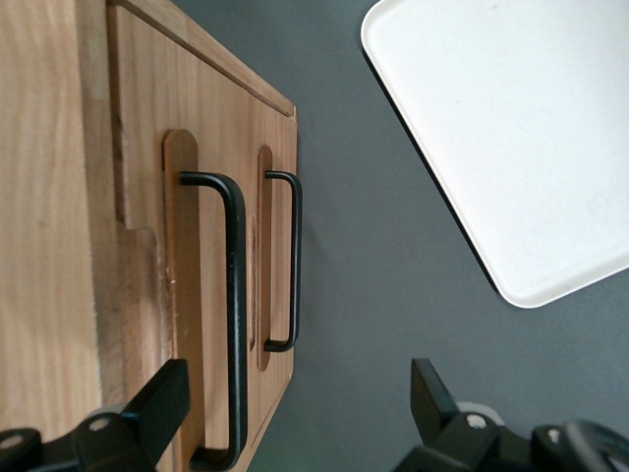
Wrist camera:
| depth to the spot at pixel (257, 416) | 14.0 inches |
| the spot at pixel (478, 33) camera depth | 15.9 inches |
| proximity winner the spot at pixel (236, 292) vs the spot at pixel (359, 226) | the spot at pixel (236, 292) |
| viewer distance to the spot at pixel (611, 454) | 3.5 inches |
